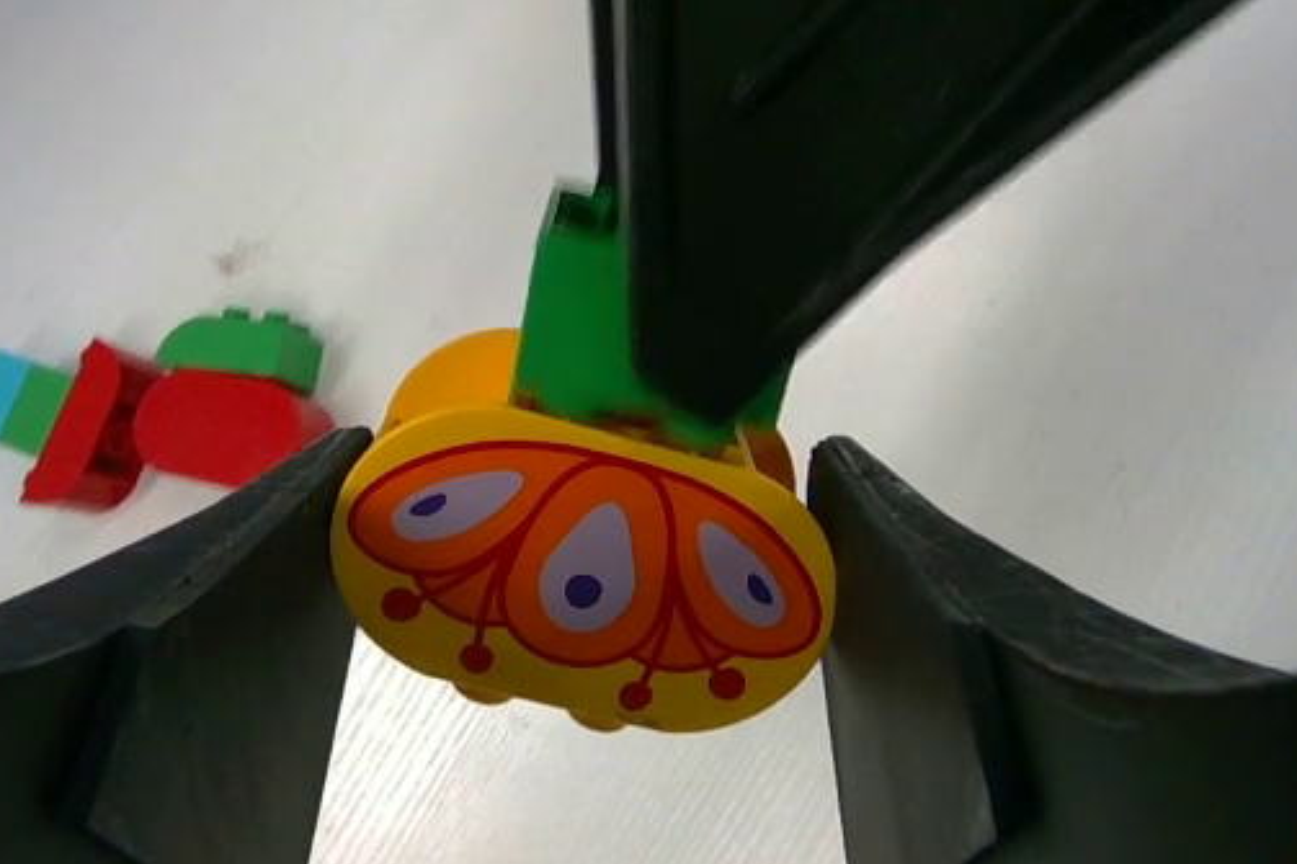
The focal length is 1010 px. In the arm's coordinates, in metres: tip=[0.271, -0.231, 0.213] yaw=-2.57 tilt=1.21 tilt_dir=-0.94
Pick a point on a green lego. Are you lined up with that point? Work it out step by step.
Green lego: at (274, 346)
Where the gripper would land, going straight down: (584, 457)
Error right in the picture ≈ -0.144 m
Error up in the picture ≈ 0.078 m
Picture right, in the arm's axes = (cos(yaw), sin(yaw)) = (cos(-2.57), sin(-2.57)) = (-0.841, -0.541)
Picture up, in the arm's axes = (-sin(yaw), cos(yaw)) = (0.541, -0.841)
Move = error right × picture right + error up × picture up = -0.144 × (-0.841, -0.541) + 0.078 × (0.541, -0.841) = (0.163, 0.012) m
Goal = tip + move = (0.271, -0.231) + (0.163, 0.012) = (0.434, -0.219) m
Distance to move = √(0.163² + 0.012²) = 0.163 m
Lined up (within 0.02 m)? 0.163 ≥ 0.02, so no
